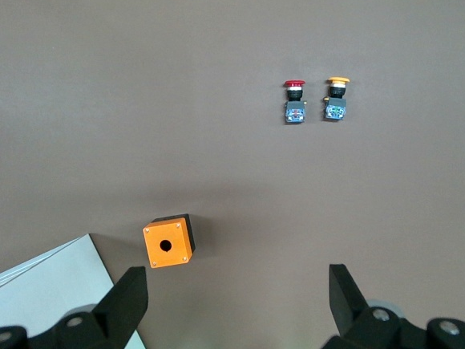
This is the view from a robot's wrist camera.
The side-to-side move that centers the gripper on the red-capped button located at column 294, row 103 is 3.2 in to the right.
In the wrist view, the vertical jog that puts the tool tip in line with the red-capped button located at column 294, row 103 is 4.4 in up.
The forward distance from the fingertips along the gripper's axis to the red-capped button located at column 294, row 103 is 16.7 in.
